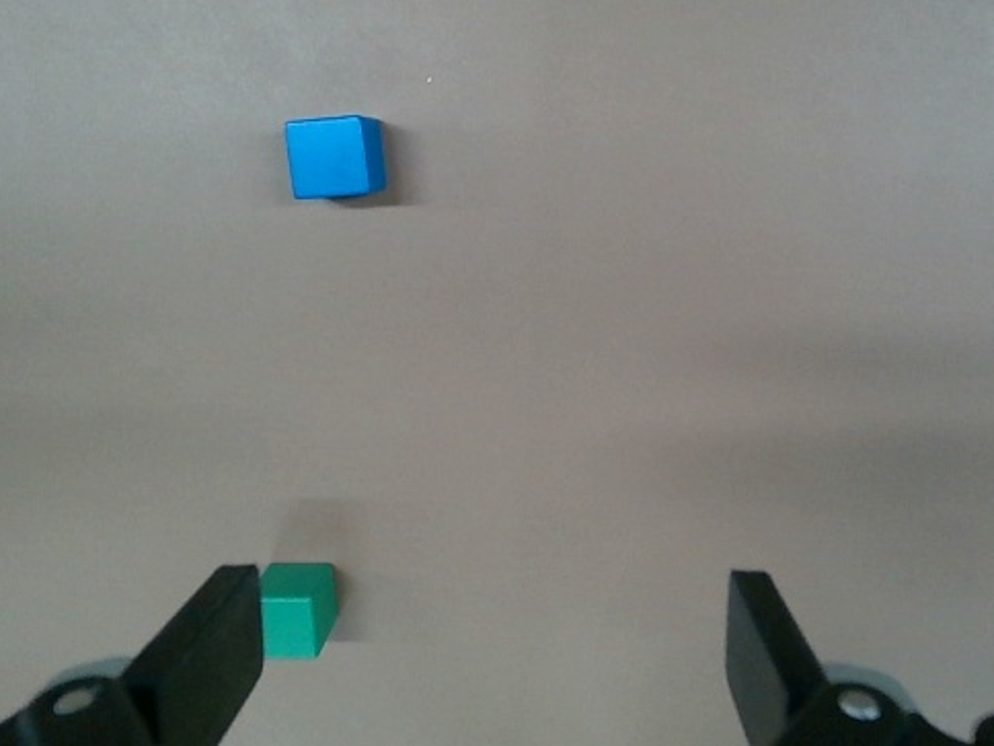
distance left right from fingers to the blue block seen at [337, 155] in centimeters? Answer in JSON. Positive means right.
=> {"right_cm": -12.0}
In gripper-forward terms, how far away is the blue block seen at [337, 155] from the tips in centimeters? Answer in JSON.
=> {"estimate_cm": 34.2}
